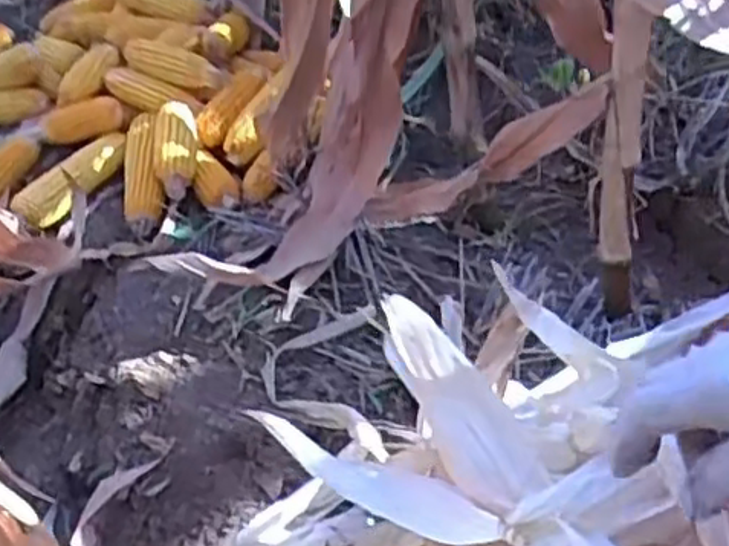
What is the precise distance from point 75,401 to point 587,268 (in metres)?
0.624

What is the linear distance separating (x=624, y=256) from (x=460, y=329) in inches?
7.06

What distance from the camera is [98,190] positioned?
128.7 centimetres

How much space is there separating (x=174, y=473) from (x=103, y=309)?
0.288 meters

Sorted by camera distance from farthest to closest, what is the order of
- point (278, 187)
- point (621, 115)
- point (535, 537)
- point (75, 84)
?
point (75, 84) → point (278, 187) → point (621, 115) → point (535, 537)

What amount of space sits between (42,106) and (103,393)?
2.043 ft

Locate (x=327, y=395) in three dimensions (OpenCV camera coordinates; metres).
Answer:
(-0.039, 0.130, 0.958)

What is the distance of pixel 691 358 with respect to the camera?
47.2cm

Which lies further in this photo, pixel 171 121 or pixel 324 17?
pixel 171 121

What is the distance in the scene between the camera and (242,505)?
860 millimetres

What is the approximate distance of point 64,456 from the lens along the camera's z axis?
103.3cm

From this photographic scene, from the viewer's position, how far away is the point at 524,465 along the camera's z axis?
64.8 centimetres

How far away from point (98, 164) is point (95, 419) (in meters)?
0.438

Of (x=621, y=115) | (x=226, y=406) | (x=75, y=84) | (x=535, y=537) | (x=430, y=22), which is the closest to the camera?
(x=535, y=537)

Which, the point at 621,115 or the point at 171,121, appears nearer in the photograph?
the point at 621,115

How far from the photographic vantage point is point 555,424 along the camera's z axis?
67.7 cm

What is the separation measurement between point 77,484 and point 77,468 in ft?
0.058

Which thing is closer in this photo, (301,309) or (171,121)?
(301,309)

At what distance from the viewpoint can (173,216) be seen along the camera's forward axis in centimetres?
117.3

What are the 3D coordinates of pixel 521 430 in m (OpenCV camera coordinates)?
(0.116, 0.116, 0.663)

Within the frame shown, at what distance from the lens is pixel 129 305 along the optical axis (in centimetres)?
110.5

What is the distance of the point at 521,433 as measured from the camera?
0.661 metres

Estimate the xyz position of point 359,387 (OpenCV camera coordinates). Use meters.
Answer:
(-0.005, 0.122, 0.963)
